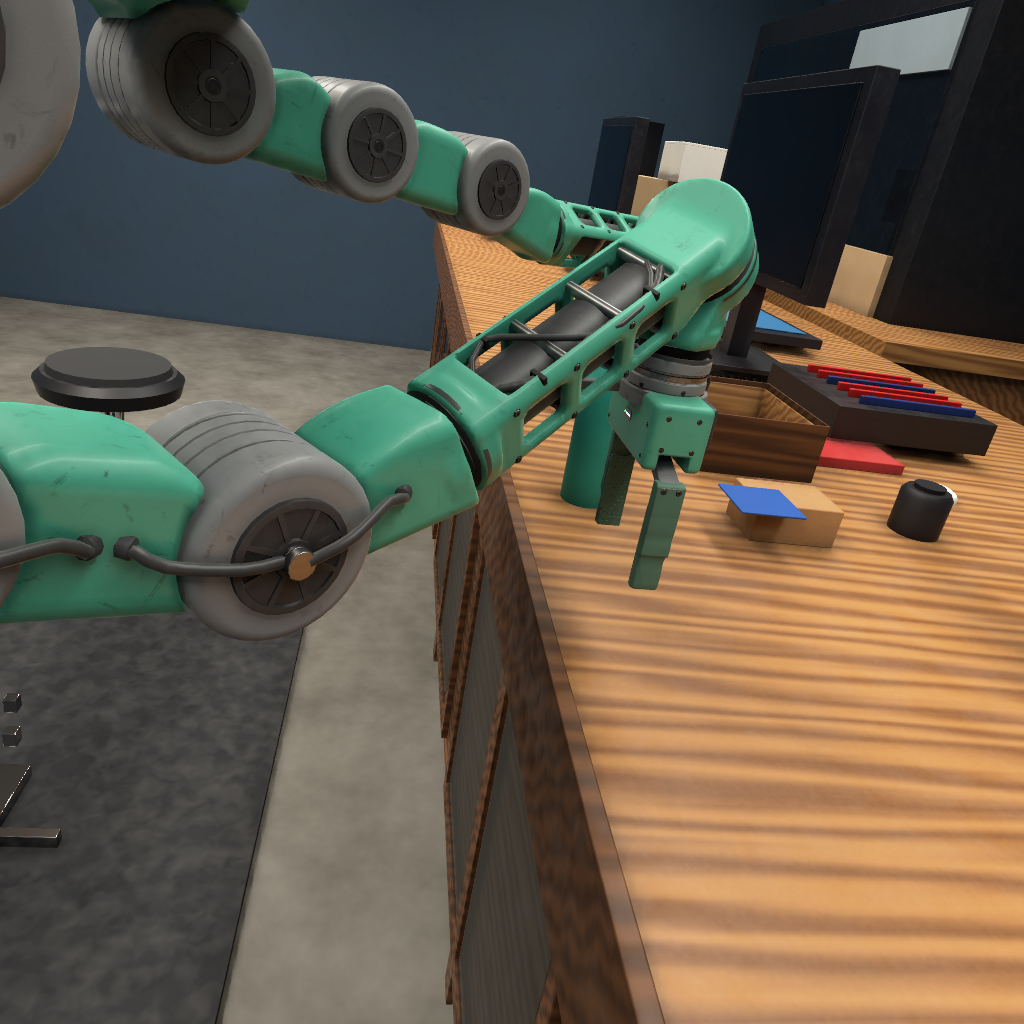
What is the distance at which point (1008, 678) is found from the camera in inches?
29.68

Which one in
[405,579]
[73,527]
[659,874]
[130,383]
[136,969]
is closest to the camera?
[73,527]

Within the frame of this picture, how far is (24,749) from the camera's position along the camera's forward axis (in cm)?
179.1

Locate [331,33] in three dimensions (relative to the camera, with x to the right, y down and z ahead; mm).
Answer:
(-1100, -2916, 4805)

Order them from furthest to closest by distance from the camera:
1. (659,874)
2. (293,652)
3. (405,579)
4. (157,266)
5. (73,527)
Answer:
(157,266) > (405,579) > (293,652) > (659,874) > (73,527)

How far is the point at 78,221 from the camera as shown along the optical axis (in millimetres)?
5097

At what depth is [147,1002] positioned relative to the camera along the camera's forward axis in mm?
1340

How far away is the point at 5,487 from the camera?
278 millimetres

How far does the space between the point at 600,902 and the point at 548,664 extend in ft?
0.699

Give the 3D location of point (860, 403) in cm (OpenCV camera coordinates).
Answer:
(59.6, -18.5, 134.8)

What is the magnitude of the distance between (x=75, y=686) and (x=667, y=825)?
1929mm

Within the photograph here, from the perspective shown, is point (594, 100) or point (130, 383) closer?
point (130, 383)

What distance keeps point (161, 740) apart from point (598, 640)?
1.552 m

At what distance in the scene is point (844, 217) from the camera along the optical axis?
1.420 m

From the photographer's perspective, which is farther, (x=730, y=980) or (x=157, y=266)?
(x=157, y=266)

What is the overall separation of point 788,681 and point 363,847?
1314mm

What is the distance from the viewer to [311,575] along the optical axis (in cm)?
39.2

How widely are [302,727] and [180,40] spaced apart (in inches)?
67.88

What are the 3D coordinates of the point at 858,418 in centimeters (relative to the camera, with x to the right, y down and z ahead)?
(58.4, -15.8, 133.0)

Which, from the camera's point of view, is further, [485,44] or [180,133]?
[485,44]

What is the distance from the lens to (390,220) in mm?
5303

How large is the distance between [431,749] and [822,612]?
1416 millimetres

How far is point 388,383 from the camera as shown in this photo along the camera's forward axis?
4.844 meters
